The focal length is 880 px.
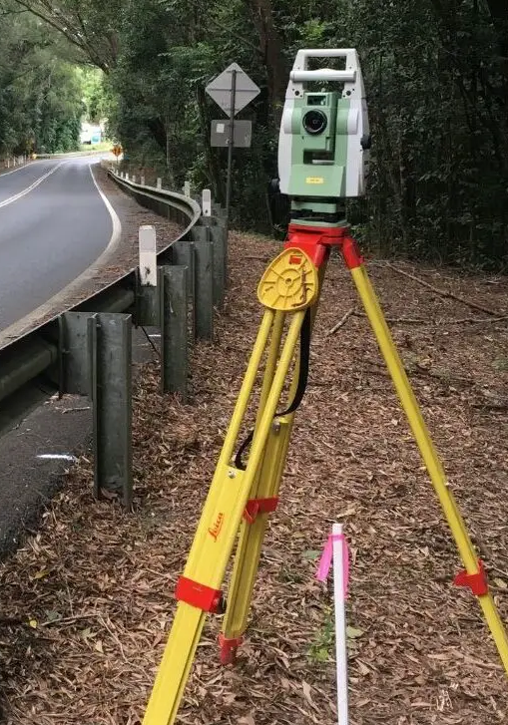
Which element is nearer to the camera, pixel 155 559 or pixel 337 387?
pixel 155 559

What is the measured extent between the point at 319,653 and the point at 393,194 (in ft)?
43.2

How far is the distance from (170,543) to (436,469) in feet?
5.98

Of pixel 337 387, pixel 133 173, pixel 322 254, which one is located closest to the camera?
pixel 322 254

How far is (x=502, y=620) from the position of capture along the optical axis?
3.54m

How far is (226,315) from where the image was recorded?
893 centimetres

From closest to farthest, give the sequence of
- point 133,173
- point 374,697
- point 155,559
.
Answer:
point 374,697 → point 155,559 → point 133,173

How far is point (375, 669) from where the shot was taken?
320cm

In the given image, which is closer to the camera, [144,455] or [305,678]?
[305,678]

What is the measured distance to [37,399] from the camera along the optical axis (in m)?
4.00

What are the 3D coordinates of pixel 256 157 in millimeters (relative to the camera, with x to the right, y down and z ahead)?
(74, -5474, 23819)

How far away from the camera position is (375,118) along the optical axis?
15077 mm

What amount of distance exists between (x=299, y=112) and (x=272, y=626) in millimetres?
1974

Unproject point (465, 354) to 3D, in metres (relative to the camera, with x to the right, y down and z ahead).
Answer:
(1.82, -0.07, 7.67)

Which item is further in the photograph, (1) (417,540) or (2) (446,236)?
(2) (446,236)

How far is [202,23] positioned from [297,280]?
1025 inches

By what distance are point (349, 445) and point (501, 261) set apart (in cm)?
886

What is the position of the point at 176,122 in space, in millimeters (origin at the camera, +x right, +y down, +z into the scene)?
(-3297, -10140, 37682)

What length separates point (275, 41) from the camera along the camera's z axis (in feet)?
56.8

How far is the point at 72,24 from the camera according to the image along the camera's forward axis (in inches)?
1890

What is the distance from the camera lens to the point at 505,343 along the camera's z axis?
8143 mm

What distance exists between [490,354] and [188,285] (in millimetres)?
2970

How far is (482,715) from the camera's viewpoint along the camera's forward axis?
2.96 meters
